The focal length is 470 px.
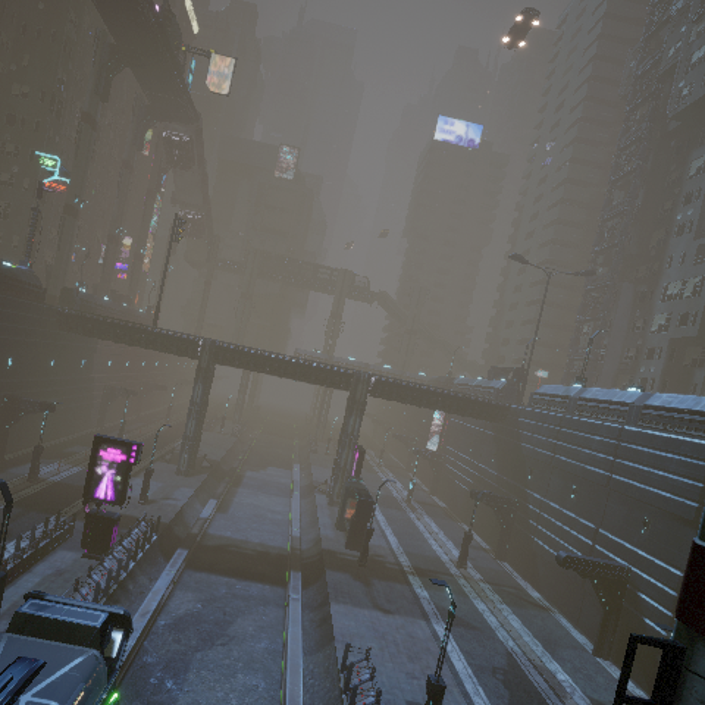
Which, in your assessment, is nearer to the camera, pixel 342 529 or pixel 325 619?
pixel 325 619

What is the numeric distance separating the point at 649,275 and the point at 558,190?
96.7ft

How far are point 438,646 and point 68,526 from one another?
19.4 m

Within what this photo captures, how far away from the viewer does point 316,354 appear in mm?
74636

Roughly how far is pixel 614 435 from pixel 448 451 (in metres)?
26.4

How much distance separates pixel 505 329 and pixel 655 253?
31.9 m

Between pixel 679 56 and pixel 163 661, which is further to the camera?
pixel 679 56

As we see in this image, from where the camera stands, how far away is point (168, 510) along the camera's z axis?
98.9 feet

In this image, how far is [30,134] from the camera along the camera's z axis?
154 feet

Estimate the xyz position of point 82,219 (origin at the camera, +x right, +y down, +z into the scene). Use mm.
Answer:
(-36002, -17498, 60948)

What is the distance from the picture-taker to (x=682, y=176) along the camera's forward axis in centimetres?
5067

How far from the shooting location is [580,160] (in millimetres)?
75379

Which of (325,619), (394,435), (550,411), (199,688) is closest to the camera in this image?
(199,688)

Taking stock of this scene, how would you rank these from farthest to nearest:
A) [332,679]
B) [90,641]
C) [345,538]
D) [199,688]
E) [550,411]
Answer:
[550,411] > [345,538] > [332,679] > [199,688] > [90,641]

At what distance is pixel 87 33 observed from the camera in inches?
2121

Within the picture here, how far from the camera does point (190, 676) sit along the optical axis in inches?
656

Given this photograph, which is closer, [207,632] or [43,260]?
[207,632]

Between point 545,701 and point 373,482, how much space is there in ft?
116

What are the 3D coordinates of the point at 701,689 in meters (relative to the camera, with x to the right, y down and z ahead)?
(4.49, 4.40, 6.22)

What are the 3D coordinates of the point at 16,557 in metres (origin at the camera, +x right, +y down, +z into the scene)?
(-15.36, 9.39, 19.50)

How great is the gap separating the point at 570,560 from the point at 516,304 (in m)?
61.6

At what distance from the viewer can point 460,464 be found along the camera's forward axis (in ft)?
162

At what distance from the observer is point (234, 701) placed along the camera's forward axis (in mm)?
15984
